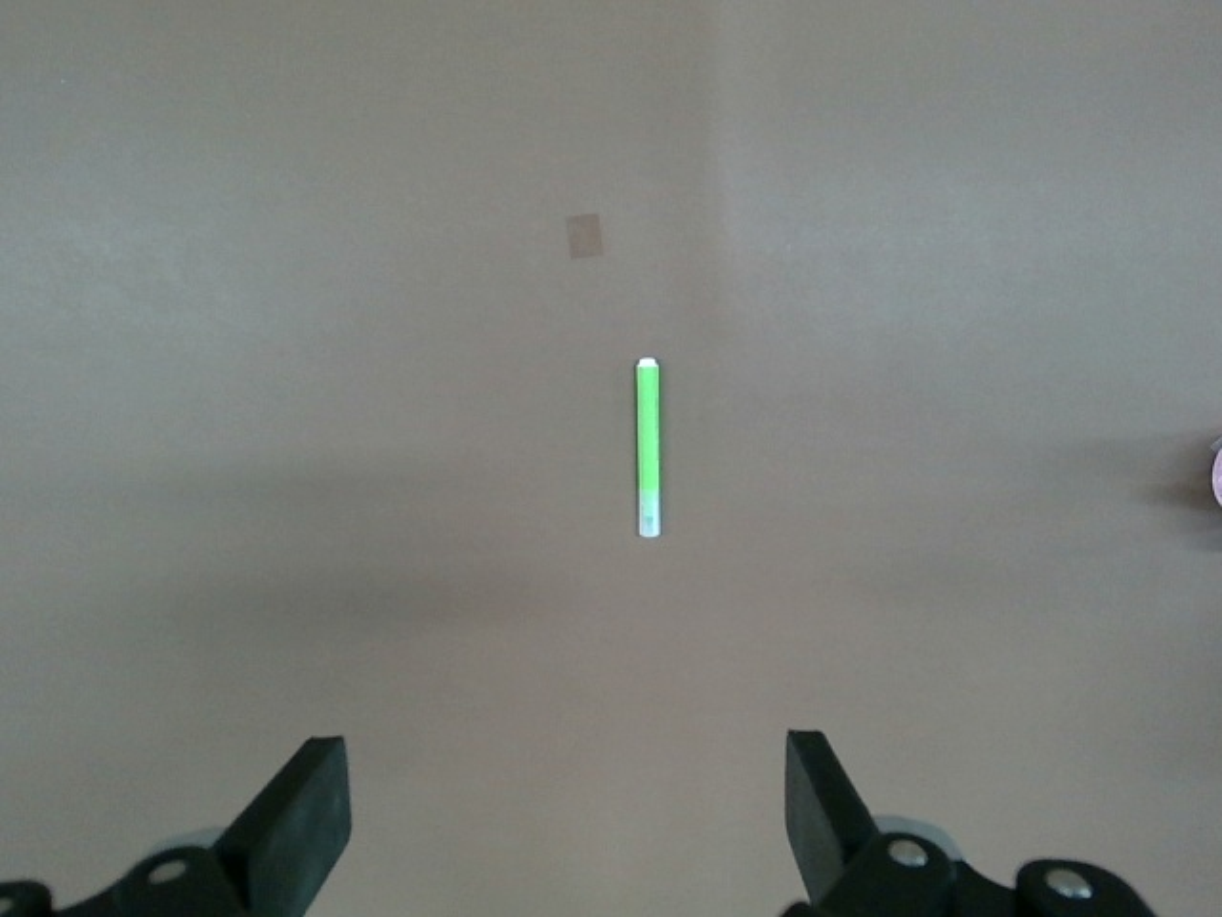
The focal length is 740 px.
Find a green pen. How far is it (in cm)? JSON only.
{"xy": [646, 367], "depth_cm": 53.9}
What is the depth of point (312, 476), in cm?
55.1
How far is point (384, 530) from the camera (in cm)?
55.9
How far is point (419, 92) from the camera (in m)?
0.510
